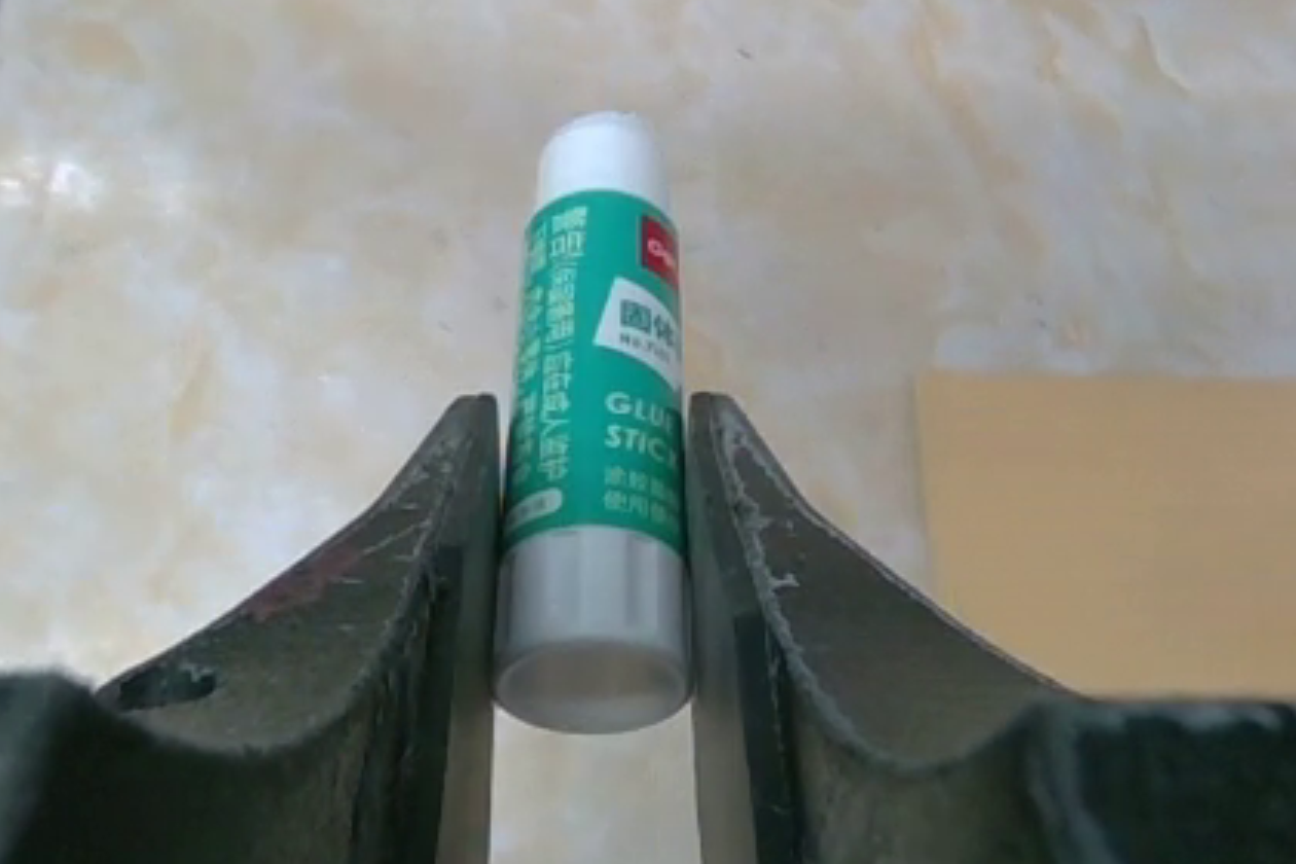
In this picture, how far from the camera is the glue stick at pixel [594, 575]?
12.3 centimetres
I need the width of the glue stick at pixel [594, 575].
1.8 centimetres
